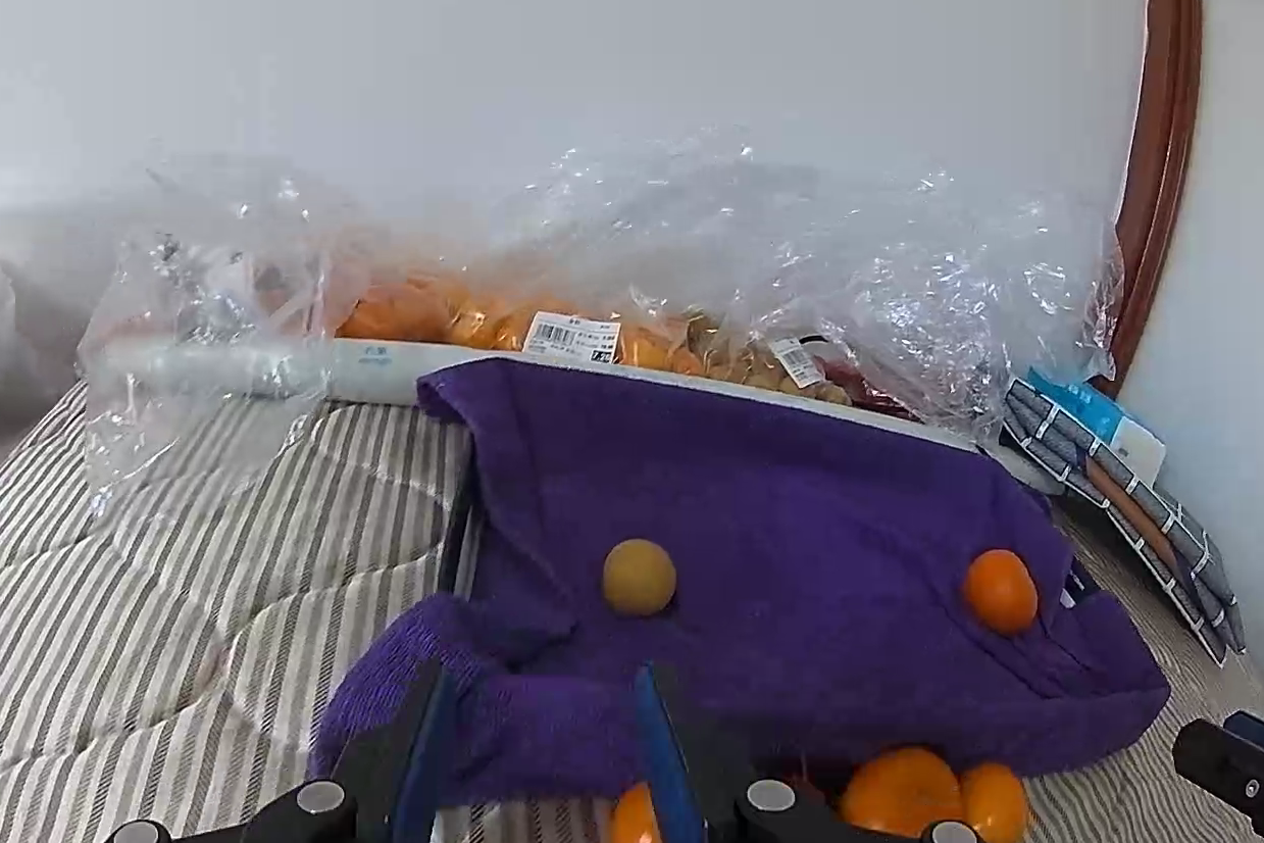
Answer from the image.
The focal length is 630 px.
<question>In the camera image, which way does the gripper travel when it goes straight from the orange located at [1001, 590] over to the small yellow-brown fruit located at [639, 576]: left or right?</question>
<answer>left</answer>
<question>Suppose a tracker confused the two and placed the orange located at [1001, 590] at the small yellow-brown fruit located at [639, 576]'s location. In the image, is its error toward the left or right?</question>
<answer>left</answer>
